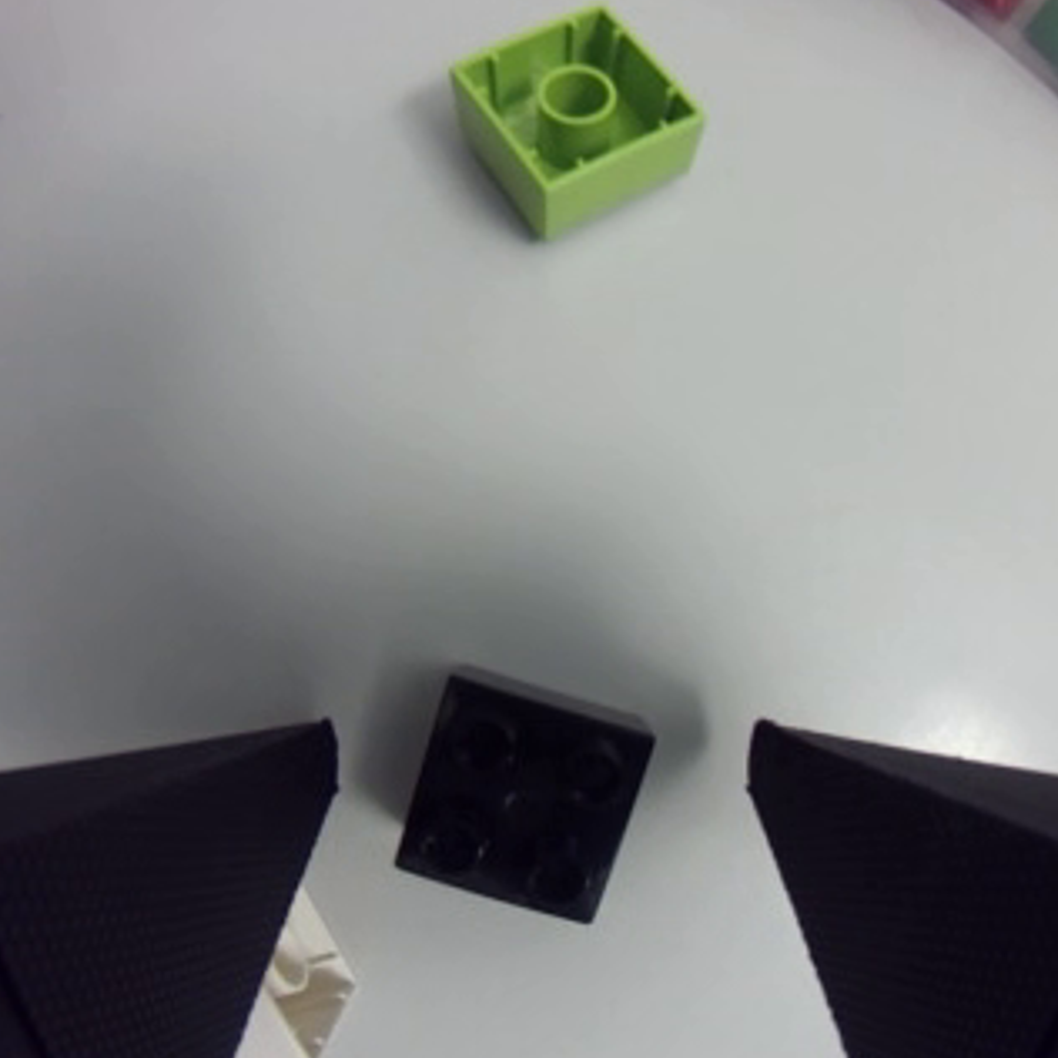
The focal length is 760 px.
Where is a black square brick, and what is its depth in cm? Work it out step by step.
Pixel: (520, 808)
Edge pixels: (423, 766), (625, 827)
Apparent span = √((625 - 423)² + (827 - 766)²) = 211 px
Physical span ≈ 3.1 cm
Depth = focal length × physical span / apparent span = 760 × 3.1 / 211 = 11.2 cm
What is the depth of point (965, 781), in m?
0.06
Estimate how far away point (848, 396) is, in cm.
13.0
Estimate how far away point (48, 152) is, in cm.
13.3
